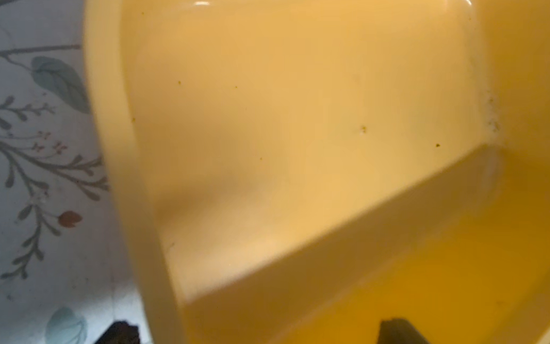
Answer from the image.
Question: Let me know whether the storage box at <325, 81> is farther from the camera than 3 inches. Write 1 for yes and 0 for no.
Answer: 1

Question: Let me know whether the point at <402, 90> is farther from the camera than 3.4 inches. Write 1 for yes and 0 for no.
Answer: 1

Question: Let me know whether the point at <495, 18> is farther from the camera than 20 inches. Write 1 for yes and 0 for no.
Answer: 0

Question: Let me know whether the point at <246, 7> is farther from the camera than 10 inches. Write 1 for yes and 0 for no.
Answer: 0

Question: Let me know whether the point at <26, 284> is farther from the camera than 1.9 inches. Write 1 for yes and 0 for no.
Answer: 1

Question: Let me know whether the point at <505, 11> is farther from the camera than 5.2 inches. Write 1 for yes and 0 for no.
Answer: 1

